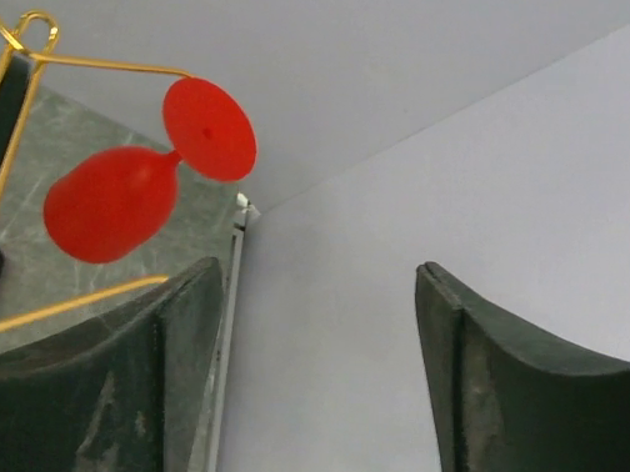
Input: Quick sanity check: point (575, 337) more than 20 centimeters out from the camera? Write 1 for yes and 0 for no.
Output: 1
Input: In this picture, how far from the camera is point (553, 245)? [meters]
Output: 0.394 meters, roughly.
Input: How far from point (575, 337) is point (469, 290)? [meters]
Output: I'd say 0.297 meters.
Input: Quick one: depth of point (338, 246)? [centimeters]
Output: The depth is 58.6 centimeters.
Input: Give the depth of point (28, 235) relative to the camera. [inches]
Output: About 19.4 inches from the camera.
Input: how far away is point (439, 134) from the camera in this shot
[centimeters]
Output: Its depth is about 52.8 centimeters.
